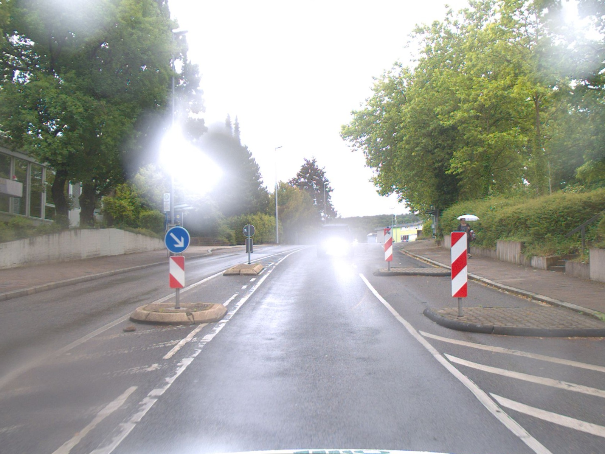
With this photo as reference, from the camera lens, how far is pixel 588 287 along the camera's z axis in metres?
13.2

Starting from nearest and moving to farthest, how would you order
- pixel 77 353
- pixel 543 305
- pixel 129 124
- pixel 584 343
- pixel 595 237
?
pixel 77 353 < pixel 584 343 < pixel 543 305 < pixel 595 237 < pixel 129 124

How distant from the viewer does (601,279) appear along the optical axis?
14565mm

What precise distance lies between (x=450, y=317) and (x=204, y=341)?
396 cm

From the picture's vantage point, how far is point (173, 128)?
2922cm

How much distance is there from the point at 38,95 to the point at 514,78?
16418 mm

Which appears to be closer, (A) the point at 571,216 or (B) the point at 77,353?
(B) the point at 77,353

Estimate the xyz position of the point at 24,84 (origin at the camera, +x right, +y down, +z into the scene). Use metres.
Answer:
(-10.53, -5.14, 23.19)

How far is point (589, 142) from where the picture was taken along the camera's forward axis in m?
13.9

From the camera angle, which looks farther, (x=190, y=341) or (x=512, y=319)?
(x=512, y=319)

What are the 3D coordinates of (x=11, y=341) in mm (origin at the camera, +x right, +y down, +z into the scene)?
(-3882, 1452, 8216)

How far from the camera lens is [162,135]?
34370mm

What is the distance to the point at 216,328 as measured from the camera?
919 centimetres

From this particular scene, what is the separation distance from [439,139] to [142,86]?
19.1m

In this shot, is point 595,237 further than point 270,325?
Yes

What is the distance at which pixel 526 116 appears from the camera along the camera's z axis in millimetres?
31216

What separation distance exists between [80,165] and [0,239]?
252 inches

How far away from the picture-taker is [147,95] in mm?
24621

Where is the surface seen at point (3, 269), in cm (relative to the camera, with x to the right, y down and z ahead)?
(-969, 132, 1995)

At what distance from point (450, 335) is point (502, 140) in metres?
22.3

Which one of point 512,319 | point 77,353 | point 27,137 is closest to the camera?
point 77,353

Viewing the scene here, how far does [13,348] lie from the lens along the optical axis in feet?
25.6

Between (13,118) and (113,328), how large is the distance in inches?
649
